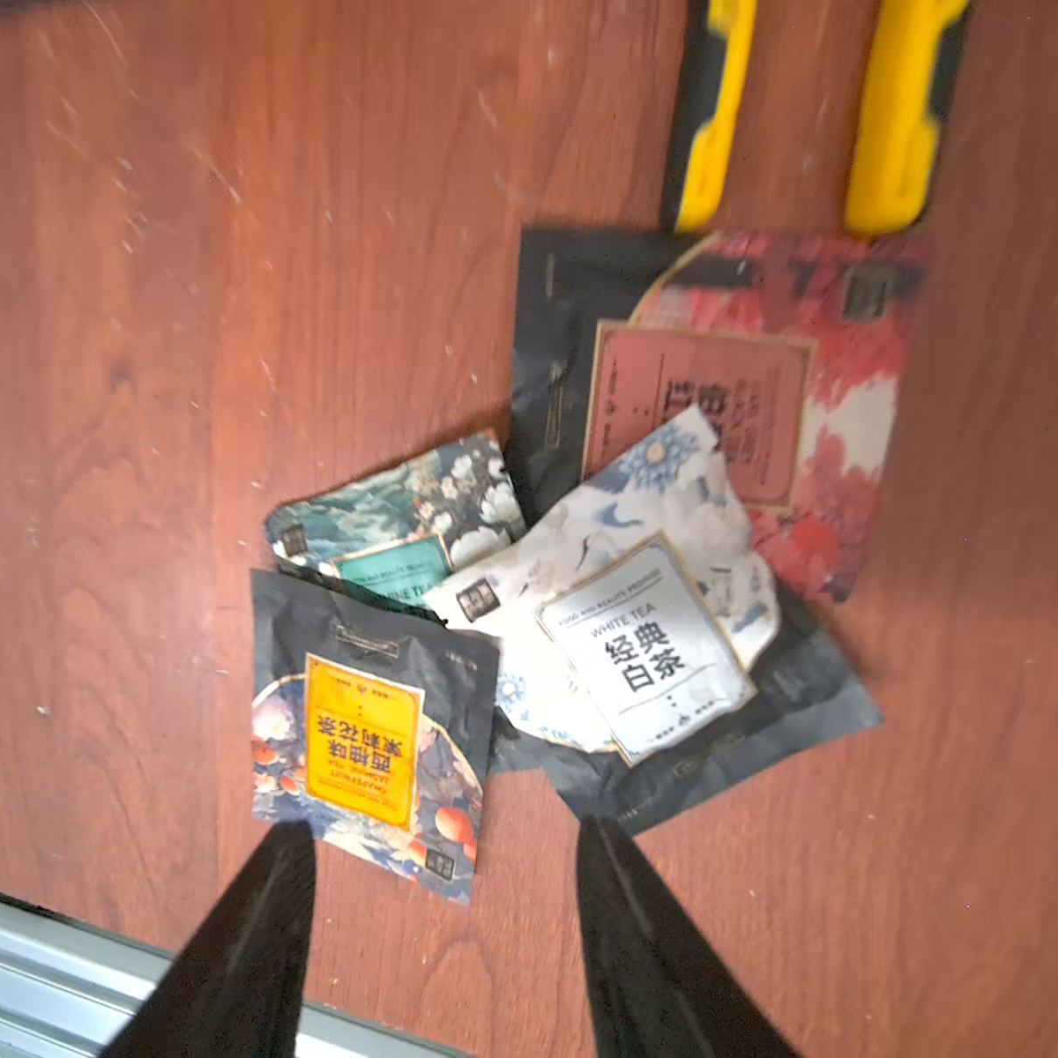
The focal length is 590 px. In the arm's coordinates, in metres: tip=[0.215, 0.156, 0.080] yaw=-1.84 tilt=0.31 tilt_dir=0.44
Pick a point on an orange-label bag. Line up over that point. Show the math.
Orange-label bag: pixel (363, 724)
Going straight down, the gripper lands at: (505, 681)
Gap right in the image ≈ -0.040 m
Gap up in the image ≈ -0.019 m
Image right, in the arm's axes = (cos(yaw), sin(yaw)) = (cos(-1.84), sin(-1.84)) = (-0.266, -0.964)
Image up, in the arm's axes = (-sin(yaw), cos(yaw)) = (0.964, -0.266)
Move = gap right * image right + gap up * image up = -0.040 * (-0.266, -0.964) + (-0.019) * (0.964, -0.266) = (-0.008, 0.044) m
Target = tip + move = (0.215, 0.156) + (-0.008, 0.044) = (0.207, 0.200) m
Distance to move = sqrt((-0.008)^2 + 0.044^2) = 0.045 m
Lined up before moving (within 0.02 m)? 0.045 >= 0.02, so no
